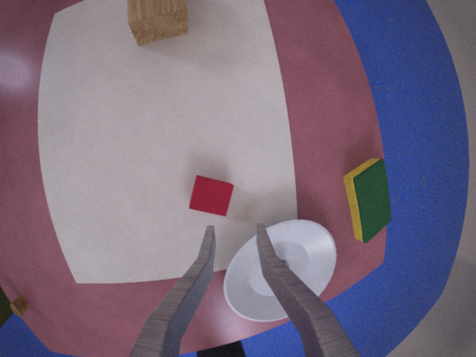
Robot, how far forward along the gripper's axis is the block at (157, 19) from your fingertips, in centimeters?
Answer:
Still 6.3 centimeters.
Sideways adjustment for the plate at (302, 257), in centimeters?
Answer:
For the plate at (302, 257): 8.2 centimeters right.
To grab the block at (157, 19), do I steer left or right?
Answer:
The answer is left.
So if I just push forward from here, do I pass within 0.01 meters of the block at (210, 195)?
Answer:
No
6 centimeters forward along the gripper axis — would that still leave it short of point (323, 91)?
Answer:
Yes
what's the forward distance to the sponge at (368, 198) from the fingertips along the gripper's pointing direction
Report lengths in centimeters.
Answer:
8.2 centimeters from the fingertips.
